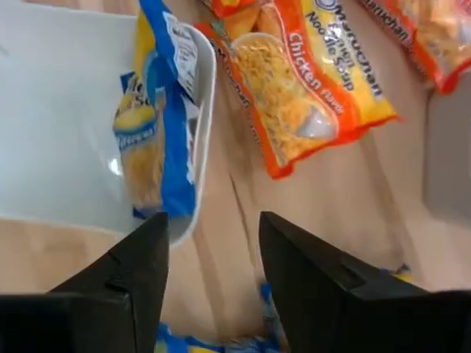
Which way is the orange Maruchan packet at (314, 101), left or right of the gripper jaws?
Right.

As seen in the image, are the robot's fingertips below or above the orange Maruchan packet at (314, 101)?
Below.

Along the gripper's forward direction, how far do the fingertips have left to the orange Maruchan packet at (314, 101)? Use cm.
14.5 cm.

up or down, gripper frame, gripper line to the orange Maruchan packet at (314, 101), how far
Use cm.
Up by 2.5 cm.

